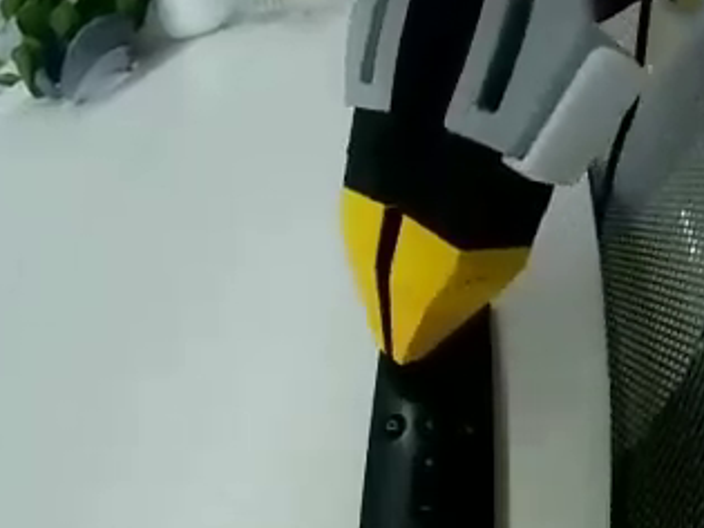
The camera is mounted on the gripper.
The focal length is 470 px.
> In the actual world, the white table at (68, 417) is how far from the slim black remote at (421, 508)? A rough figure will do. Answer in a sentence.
In the real scene, the white table at (68, 417) and the slim black remote at (421, 508) are separated by 15 centimetres, point to point.
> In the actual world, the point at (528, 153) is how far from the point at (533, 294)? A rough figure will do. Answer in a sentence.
In the real scene, the point at (528, 153) and the point at (533, 294) are separated by 11 centimetres, point to point.
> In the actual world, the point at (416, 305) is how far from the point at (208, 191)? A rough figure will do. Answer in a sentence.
In the real scene, the point at (416, 305) and the point at (208, 191) are separated by 18 centimetres, point to point.
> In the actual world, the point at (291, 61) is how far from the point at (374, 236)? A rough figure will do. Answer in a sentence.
In the real scene, the point at (291, 61) and the point at (374, 236) are separated by 33 centimetres, point to point.
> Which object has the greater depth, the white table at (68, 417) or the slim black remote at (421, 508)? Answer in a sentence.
Checking the white table at (68, 417) against the slim black remote at (421, 508), the farther from the camera turns out to be the white table.
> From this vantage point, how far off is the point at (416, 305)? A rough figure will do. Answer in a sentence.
The estimated depth of the point at (416, 305) from the camera is 12 centimetres.
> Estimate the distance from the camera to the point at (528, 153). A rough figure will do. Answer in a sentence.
The point at (528, 153) lies at roughly 9 centimetres from the camera.
